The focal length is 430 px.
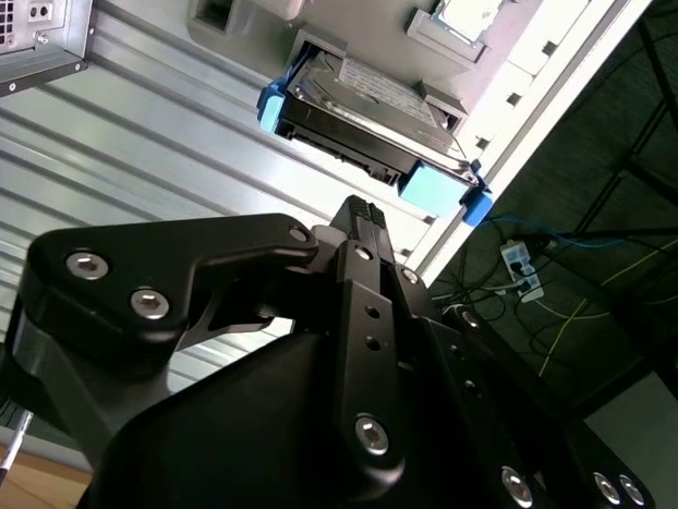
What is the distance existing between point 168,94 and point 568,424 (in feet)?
1.158

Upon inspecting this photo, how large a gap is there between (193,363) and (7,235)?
0.770 feet

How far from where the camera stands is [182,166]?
1.233ft

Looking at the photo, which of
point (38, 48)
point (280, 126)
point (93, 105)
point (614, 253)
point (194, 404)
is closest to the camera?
point (194, 404)

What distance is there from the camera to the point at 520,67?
1.050 ft

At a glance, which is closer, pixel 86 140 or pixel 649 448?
pixel 86 140

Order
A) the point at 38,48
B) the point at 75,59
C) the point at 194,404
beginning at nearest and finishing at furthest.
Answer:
the point at 194,404 → the point at 38,48 → the point at 75,59

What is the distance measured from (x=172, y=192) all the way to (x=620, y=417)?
1.870 meters

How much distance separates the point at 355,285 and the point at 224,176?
12.03 inches

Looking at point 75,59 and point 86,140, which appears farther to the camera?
point 86,140

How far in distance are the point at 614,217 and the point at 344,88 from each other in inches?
51.43

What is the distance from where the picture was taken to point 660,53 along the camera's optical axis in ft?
3.412

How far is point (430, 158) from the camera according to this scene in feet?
0.664

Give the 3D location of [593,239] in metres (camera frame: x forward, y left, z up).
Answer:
(1.141, -0.675, 0.040)

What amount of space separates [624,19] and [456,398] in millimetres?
340

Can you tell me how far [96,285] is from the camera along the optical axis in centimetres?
6.9

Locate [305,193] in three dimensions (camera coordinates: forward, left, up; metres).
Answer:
(0.385, 0.030, 0.054)

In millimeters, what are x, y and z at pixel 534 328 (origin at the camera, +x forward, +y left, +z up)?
(1512, -686, -260)

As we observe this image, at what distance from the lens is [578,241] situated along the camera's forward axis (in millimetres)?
1181

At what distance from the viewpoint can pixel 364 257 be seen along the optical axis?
0.411 feet

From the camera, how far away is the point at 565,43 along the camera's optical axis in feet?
1.016

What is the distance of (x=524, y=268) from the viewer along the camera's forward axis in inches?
53.27

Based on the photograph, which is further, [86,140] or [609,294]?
[609,294]
